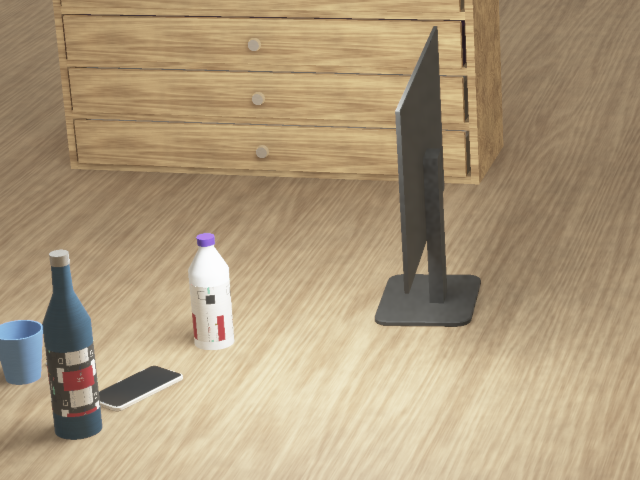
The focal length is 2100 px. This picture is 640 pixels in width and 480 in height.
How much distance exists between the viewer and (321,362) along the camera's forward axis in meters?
3.528

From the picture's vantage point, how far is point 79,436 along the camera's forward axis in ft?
10.850

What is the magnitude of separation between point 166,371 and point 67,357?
290 mm

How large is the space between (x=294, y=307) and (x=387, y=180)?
68.0 cm

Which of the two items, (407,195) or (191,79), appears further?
(191,79)

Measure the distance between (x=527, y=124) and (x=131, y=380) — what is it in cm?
148.8

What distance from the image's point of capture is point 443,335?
3.602 meters

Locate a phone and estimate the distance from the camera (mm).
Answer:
(137, 387), 3459 mm

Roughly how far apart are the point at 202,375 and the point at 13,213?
37.87 inches

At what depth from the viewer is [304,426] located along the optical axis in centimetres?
330.3

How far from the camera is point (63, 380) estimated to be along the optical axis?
10.740ft

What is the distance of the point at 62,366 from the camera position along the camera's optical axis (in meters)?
3.265

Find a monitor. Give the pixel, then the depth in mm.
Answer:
(424, 211), 3651 mm

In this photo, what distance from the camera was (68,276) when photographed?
3.242 m

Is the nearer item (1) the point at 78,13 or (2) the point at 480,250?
(2) the point at 480,250

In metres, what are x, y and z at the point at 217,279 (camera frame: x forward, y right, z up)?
(3.562, -0.174, -0.067)

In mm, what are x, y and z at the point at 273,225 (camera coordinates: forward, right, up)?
(4159, -92, 29)

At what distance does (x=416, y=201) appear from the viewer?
139.72 inches

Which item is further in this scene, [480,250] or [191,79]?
[191,79]
